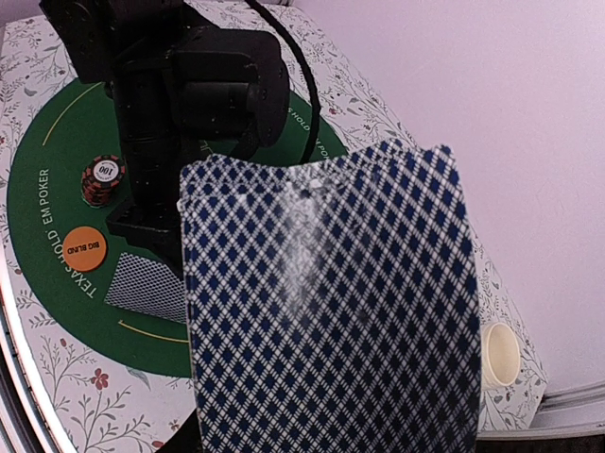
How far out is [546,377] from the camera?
50.6cm

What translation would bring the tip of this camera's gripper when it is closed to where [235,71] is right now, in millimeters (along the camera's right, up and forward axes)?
(-36, 132, 58)

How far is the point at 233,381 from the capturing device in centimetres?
5.6

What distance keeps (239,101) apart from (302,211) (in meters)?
0.12

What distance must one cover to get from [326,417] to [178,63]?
175mm

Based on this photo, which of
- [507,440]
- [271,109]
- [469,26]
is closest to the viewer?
[271,109]

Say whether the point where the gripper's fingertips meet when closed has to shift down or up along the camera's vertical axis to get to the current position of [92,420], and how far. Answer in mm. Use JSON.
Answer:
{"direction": "down", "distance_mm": 124}

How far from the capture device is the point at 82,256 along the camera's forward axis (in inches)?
10.52

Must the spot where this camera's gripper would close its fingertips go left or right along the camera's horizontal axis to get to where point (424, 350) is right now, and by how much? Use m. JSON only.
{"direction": "right", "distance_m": 0.020}

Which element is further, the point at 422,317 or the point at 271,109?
the point at 271,109

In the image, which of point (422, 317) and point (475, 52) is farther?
point (475, 52)

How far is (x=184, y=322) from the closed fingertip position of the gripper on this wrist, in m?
0.23

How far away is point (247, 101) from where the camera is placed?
0.16m

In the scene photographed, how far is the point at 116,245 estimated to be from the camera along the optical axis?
0.957 ft

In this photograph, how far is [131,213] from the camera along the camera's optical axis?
0.718ft

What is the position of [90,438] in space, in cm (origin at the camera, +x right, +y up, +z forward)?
(-19.1, -19.2, 19.9)

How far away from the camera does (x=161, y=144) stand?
19.4 centimetres

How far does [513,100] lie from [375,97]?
0.29 m

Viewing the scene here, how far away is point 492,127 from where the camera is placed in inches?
19.50

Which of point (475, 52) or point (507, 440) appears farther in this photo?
point (475, 52)

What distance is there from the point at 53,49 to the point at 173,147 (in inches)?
16.41

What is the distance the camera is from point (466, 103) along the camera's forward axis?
0.52 metres

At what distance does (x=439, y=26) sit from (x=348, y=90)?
0.23 metres

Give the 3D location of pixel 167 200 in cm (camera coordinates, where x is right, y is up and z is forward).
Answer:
(-10.0, 1.8, 22.1)

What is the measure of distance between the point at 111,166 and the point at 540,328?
2.499 feet

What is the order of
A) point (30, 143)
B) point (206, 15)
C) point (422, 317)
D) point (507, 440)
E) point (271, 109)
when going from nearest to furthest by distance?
1. point (422, 317)
2. point (271, 109)
3. point (507, 440)
4. point (30, 143)
5. point (206, 15)

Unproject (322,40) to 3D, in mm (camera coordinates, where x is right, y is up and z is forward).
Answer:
(45, 440, 680)
